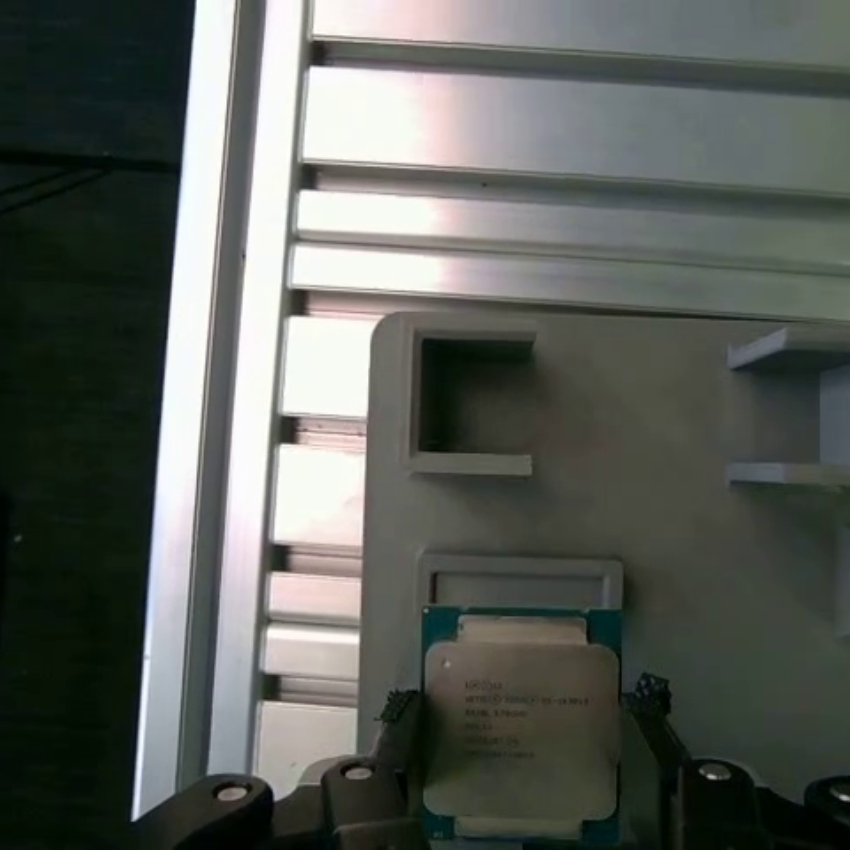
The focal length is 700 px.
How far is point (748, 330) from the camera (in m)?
0.21
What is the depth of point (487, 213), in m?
0.22
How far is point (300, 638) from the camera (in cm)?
21.6
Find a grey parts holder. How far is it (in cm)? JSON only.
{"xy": [831, 417], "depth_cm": 20.0}
